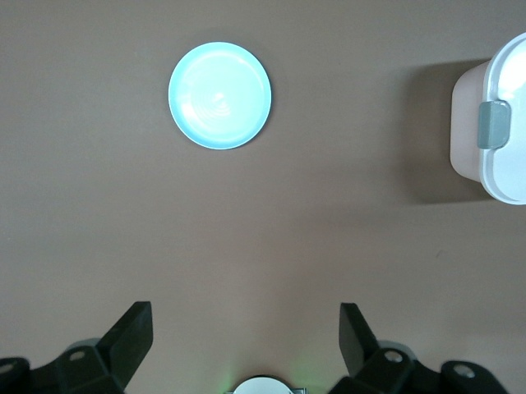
Given the blue plate at (219, 96), is the box at (497, 132) left or right of it in the image? Format: JSON
Answer: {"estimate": "right"}
Is the blue plate at (219, 96) less than 40 centimeters wide from edge to edge? Format: JSON
Answer: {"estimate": true}
